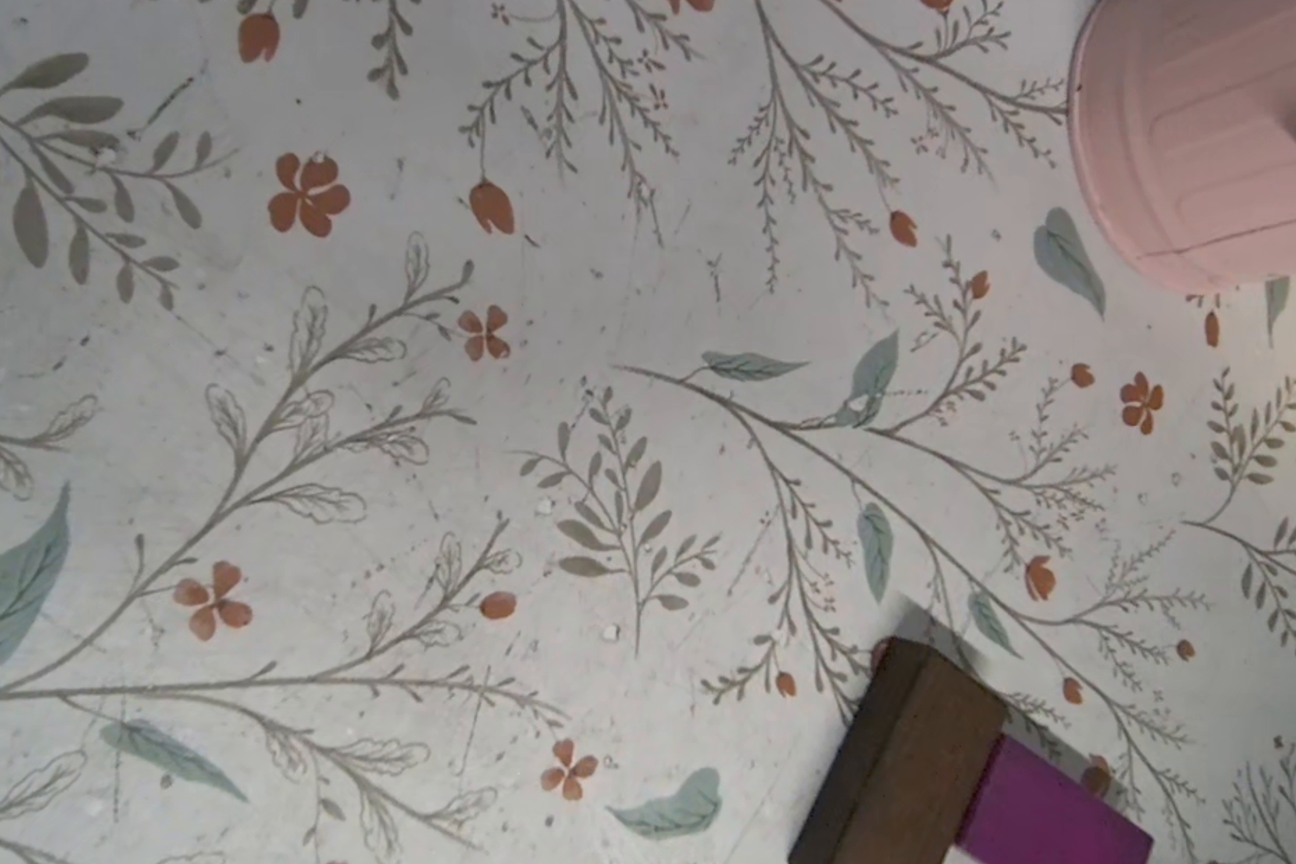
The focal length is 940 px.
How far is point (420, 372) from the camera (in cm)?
20.1
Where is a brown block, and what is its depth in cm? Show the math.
Pixel: (905, 775)
Edges: (837, 757), (964, 816)
Size in pixels = sqrt((964 - 837)**2 + (816 - 757)**2) = 140 px
Real size ~ 3.3 cm
Depth = focal length * real size / size in pixels = 940 * 3.3 / 140 = 22.2 cm
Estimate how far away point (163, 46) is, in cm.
18.6
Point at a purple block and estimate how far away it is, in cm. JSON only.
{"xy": [1045, 834], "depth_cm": 23.7}
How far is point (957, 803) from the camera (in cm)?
22.7
